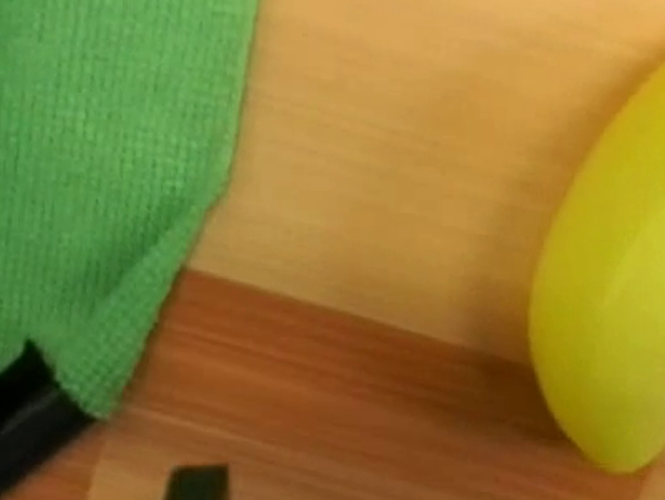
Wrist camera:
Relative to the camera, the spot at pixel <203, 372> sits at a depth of 23.4 centimetres.
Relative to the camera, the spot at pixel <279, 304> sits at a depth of 23.1 centimetres.
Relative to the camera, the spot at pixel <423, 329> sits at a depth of 23.1 centimetres.
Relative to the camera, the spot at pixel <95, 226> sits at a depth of 22.6 centimetres.
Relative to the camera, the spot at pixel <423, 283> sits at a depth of 22.9 centimetres.
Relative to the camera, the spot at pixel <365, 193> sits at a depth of 22.6 centimetres.
